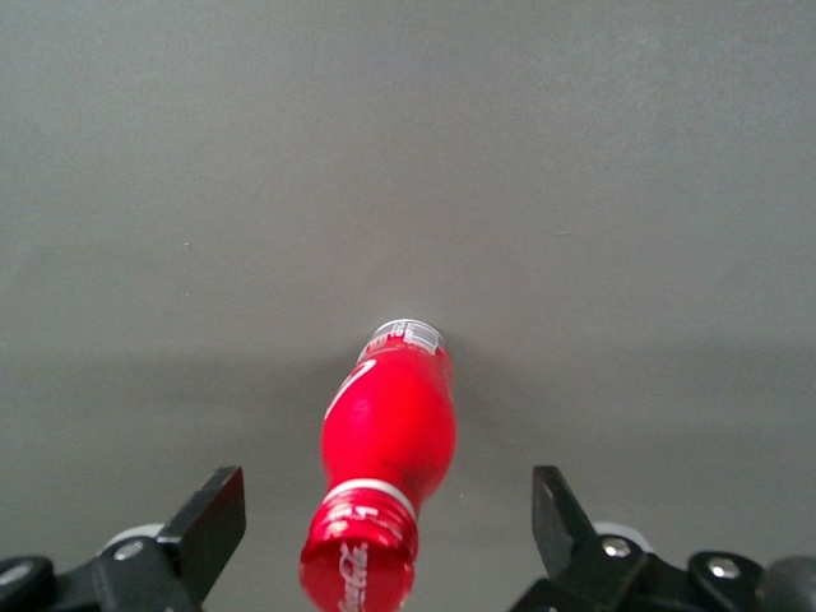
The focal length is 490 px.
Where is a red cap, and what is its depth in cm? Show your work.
Pixel: (358, 555)
Endpoints: (304, 550), (416, 550)
Size in pixels = 416 − 304 = 112 px
Physical size ≈ 2.8 cm
Distance = focal length × physical size ÷ size in pixels = 490 × 2.8 ÷ 112 = 12.2 cm
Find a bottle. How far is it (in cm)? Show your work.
Pixel: (389, 423)
Endpoints: (322, 458), (442, 478)
Size in pixels = √((442 − 322)² + (478 − 458)²) = 122 px
Physical size ≈ 4.1 cm
Distance = focal length × physical size ÷ size in pixels = 490 × 4.1 ÷ 122 = 16.5 cm
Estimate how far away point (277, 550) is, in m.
0.323
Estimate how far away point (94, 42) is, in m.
0.273
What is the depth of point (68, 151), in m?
0.284
